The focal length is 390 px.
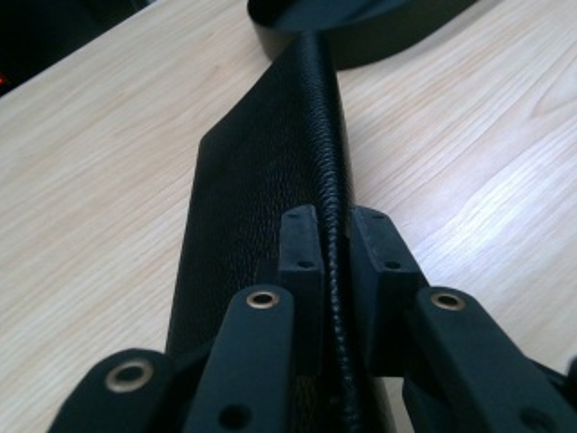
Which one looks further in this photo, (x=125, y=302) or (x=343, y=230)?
(x=125, y=302)

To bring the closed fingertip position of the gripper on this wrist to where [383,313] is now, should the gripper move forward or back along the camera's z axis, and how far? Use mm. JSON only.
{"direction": "back", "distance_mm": 36}

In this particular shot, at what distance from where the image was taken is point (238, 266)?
13.9 centimetres

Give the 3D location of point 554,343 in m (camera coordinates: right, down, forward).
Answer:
(0.086, 0.041, 0.124)

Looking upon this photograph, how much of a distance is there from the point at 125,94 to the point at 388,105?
23.7cm

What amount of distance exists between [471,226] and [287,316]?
0.392ft

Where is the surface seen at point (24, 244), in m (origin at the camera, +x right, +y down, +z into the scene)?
(-0.172, 0.018, 0.255)

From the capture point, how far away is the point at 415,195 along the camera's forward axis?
178 millimetres

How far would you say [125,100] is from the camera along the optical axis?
33.6 cm

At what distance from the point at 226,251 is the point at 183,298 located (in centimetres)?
2.7

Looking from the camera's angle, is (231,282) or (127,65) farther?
(127,65)

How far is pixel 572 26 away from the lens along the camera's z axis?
210mm

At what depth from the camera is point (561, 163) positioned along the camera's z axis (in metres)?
0.162

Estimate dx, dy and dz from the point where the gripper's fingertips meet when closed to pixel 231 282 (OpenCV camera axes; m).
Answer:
(-0.031, 0.015, 0.022)

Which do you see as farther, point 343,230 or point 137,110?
point 137,110

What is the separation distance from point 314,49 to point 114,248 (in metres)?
0.154

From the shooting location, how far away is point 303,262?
0.081 m

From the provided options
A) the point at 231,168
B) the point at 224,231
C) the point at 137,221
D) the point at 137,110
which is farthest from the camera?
the point at 137,110

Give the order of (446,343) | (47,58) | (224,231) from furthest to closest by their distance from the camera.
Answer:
(47,58)
(224,231)
(446,343)

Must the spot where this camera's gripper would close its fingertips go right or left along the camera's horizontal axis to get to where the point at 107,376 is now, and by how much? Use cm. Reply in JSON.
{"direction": "left", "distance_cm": 3.8}

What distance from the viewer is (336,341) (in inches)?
3.43

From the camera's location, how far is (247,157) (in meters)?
0.182

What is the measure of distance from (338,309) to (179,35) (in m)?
0.374

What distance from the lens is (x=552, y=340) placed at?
4.92 inches

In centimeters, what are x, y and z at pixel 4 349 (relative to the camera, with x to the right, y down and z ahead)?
(-14.8, 6.9, 20.4)

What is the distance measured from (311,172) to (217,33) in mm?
275

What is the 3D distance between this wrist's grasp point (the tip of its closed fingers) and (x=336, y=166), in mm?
34
